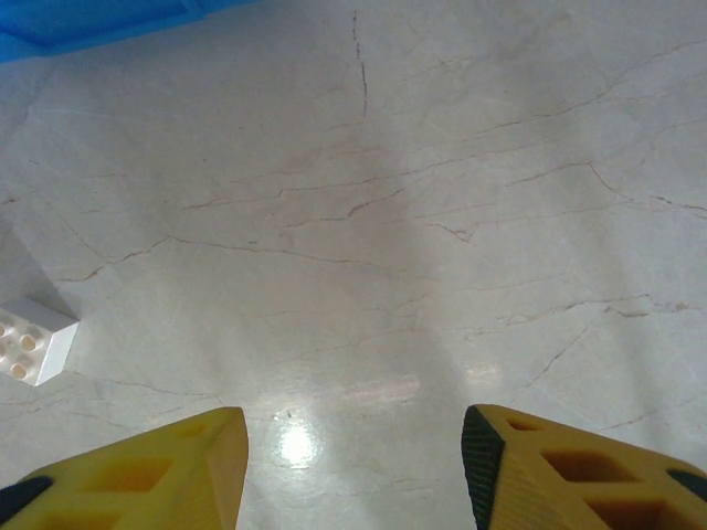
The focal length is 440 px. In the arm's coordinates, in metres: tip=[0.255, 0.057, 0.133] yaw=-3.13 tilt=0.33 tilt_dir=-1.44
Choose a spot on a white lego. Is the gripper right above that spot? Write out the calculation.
White lego: pixel (34, 341)
Going straight down, the gripper lands at: (364, 304)
Gap right in the image: about -0.157 m
Gap up in the image: about -0.012 m
Image right, in the arm's axes = (cos(yaw), sin(yaw)) = (cos(-3.13), sin(-3.13)) = (-1.000, -0.012)
Image up, in the arm's axes = (-sin(yaw), cos(yaw)) = (0.012, -1.000)
Move = gap right * image right + gap up * image up = -0.157 * (-1.000, -0.012) + (-0.012) * (0.012, -1.000) = (0.157, 0.014) m
Goal = tip + move = (0.255, 0.057) + (0.157, 0.014) = (0.412, 0.071) m
Length of the move = sqrt(0.157^2 + 0.014^2) = 0.158 m
Lined up (within 0.02 m)? 0.158 >= 0.02, so no
